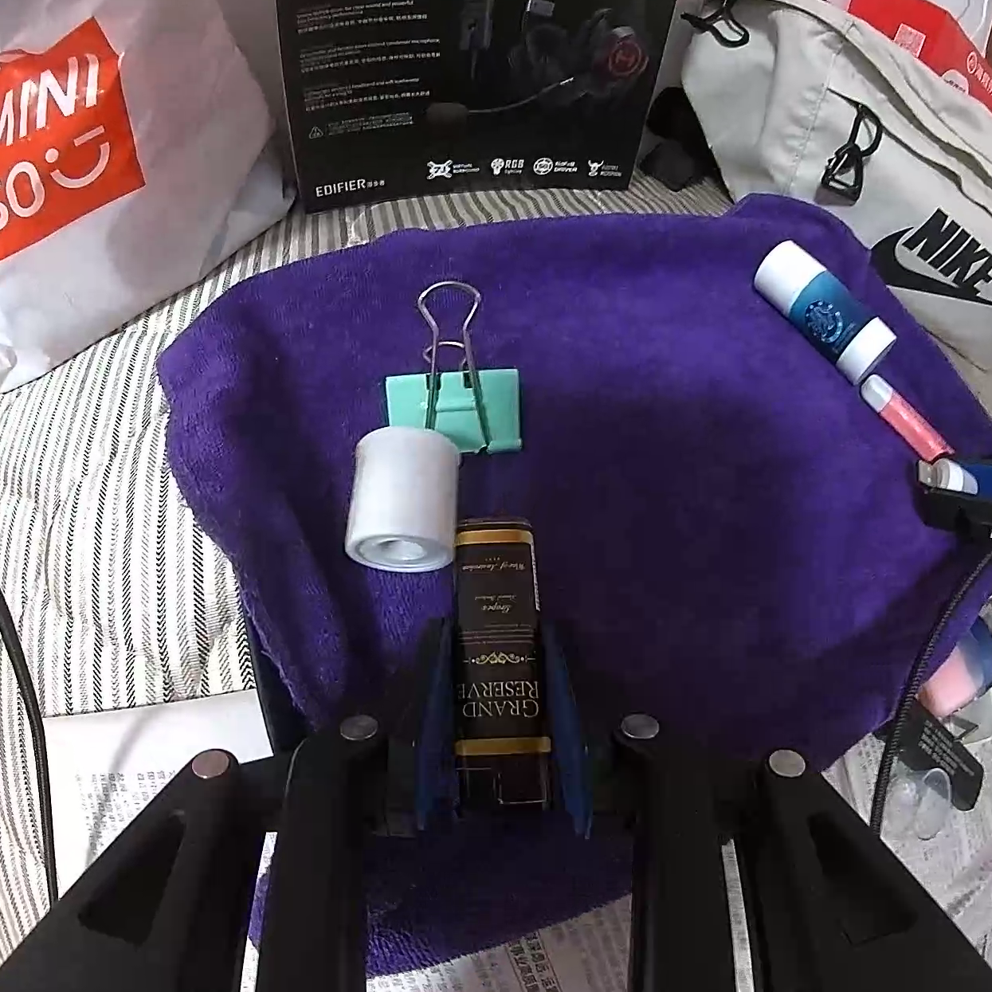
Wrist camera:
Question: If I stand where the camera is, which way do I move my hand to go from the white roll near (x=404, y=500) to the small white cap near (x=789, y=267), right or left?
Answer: right

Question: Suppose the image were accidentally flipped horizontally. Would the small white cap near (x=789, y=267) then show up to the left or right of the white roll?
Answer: left

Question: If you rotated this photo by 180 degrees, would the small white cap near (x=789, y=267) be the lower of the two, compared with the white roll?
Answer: yes

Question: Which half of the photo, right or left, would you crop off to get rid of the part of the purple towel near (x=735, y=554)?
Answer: right

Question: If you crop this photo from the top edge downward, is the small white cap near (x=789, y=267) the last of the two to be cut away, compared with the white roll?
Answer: no

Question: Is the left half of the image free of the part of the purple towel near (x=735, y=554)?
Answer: yes

